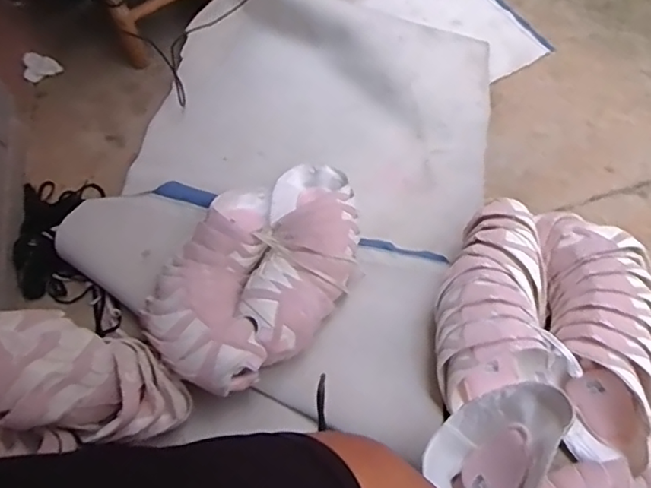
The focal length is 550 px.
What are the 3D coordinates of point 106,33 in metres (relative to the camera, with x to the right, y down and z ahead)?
(-0.601, -0.576, 1.518)

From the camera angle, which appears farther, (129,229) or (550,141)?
(550,141)

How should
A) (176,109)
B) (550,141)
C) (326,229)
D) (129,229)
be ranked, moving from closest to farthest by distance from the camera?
(326,229) < (129,229) < (550,141) < (176,109)

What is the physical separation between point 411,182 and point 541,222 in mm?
300

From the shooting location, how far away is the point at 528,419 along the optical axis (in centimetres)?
67.2

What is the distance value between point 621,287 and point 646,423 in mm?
198

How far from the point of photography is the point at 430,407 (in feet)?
2.886

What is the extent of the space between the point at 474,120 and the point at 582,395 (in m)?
0.613

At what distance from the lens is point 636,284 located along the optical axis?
85.6 centimetres

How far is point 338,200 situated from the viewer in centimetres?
100.5

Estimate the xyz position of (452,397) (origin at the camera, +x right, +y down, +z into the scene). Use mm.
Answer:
(193, 234, 841)

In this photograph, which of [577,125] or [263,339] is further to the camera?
[577,125]

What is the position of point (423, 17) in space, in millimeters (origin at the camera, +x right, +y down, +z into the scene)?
(254, -587, 1439)

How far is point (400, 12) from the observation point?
143.4cm

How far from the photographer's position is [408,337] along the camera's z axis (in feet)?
3.140

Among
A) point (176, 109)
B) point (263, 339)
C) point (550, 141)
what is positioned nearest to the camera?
point (263, 339)

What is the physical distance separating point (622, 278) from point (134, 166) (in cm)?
98.9

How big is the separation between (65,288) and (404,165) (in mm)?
740

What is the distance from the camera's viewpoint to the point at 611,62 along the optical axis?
4.420 feet

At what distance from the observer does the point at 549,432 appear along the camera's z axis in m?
0.631

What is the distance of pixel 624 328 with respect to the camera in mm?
819

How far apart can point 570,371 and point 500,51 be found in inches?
33.57

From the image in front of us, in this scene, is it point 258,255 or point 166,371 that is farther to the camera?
point 258,255
